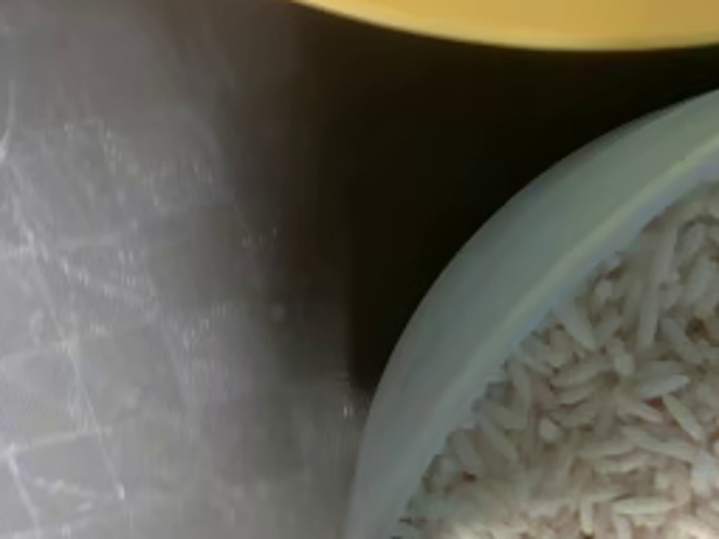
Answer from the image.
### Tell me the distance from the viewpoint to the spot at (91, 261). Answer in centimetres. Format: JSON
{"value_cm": 11.1}

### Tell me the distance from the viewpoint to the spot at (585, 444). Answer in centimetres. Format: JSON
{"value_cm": 11.1}

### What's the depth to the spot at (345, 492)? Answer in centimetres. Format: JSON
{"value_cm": 12.3}

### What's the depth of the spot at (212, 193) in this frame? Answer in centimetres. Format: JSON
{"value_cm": 11.0}

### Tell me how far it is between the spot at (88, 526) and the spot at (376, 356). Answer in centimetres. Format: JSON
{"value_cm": 4.5}

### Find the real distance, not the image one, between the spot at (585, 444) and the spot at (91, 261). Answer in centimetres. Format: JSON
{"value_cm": 6.4}

